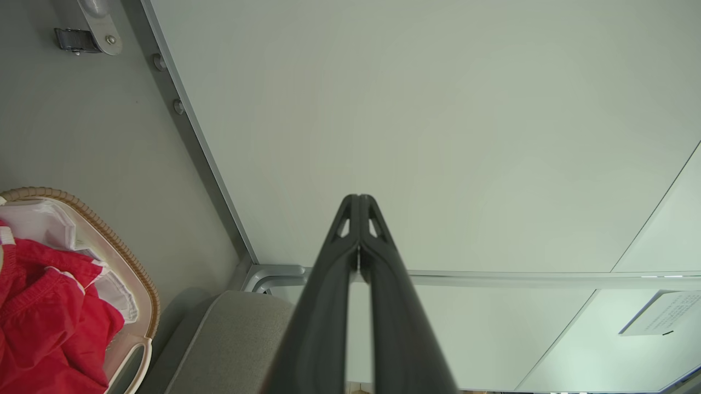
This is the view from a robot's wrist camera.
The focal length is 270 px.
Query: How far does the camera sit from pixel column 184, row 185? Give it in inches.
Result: 26.9 in or so.
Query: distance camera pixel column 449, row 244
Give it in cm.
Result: 79.0 cm from the camera.
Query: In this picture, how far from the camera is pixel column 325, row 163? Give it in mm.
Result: Close to 659 mm.
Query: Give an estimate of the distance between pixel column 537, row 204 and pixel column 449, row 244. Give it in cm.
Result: It's about 25.0 cm.
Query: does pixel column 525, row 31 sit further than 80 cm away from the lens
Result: no
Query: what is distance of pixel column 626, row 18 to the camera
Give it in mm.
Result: It's roughly 417 mm from the lens.
